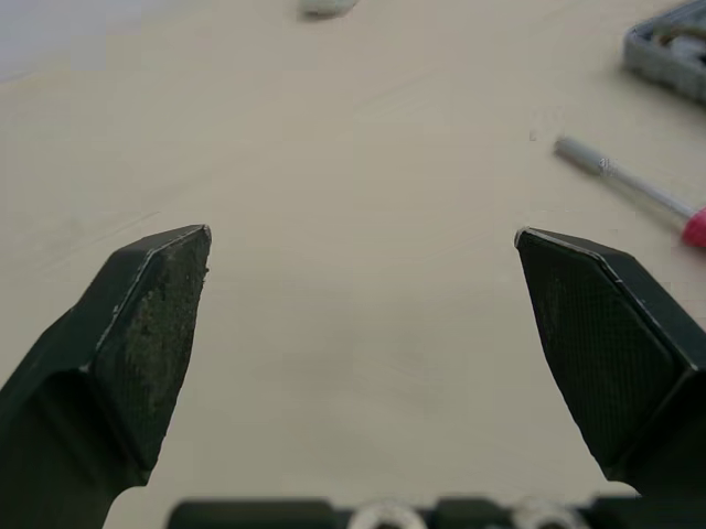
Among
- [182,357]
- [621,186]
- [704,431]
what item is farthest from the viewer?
[621,186]

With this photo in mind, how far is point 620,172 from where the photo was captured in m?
0.26

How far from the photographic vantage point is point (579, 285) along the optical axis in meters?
0.07

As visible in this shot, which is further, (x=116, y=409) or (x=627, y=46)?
(x=627, y=46)

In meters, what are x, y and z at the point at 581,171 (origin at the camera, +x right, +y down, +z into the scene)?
(0.145, -0.059, 0.272)

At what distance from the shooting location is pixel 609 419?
0.221 feet

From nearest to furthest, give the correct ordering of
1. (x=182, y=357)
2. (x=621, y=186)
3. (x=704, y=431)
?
1. (x=704, y=431)
2. (x=182, y=357)
3. (x=621, y=186)

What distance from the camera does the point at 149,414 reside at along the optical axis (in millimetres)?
68

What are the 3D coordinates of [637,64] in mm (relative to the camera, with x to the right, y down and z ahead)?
(211, -149, 317)

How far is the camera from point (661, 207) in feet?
0.78

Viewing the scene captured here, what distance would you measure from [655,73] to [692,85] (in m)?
0.03

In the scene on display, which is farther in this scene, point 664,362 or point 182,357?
point 182,357

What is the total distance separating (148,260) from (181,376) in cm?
2.5

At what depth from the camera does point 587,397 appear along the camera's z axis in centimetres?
7.3

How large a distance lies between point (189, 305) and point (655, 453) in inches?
3.24

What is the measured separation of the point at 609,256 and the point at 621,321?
0.039ft

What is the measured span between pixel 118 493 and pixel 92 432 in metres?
0.01

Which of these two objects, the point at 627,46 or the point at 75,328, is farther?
the point at 627,46

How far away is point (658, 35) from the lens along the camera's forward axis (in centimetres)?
31.2

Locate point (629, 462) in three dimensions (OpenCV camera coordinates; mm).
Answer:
(42, 30, 65)

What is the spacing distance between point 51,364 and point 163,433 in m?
0.03

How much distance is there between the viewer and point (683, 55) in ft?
0.97

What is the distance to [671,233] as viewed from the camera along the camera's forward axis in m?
0.23
